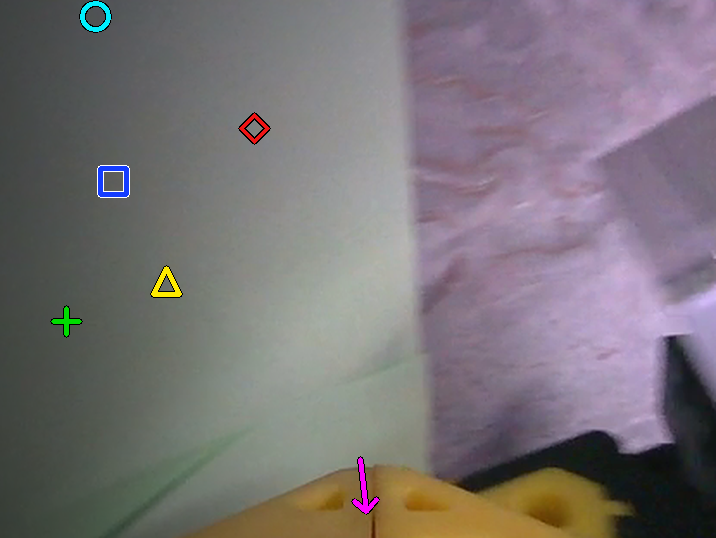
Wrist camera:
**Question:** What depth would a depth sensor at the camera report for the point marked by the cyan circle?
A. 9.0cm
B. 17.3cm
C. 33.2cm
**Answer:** A.

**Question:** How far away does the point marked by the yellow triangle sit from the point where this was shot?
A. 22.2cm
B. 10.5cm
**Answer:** B.

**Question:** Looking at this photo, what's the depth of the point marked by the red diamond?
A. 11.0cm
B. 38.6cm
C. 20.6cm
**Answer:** A.

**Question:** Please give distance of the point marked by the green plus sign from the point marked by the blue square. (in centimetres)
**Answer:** 2.1cm

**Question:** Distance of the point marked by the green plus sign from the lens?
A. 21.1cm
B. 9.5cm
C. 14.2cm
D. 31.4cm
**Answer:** B.

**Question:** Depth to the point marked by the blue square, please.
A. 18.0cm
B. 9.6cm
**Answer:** B.

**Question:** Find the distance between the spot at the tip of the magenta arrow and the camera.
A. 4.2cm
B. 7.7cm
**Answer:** B.

